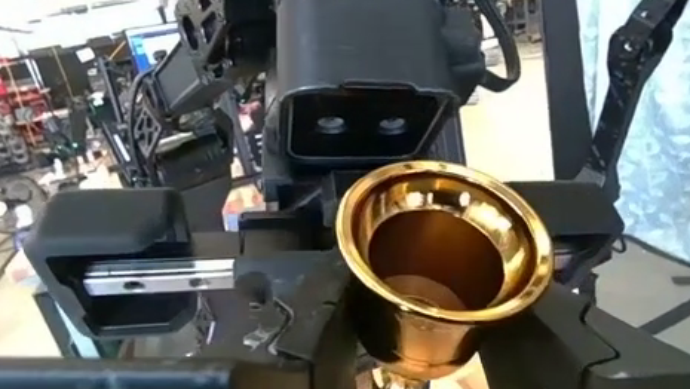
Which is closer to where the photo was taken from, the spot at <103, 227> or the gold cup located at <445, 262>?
the gold cup located at <445, 262>
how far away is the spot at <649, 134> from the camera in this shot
2325 millimetres
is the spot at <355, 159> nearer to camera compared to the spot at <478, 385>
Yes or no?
yes
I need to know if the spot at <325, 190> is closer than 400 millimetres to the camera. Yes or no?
yes
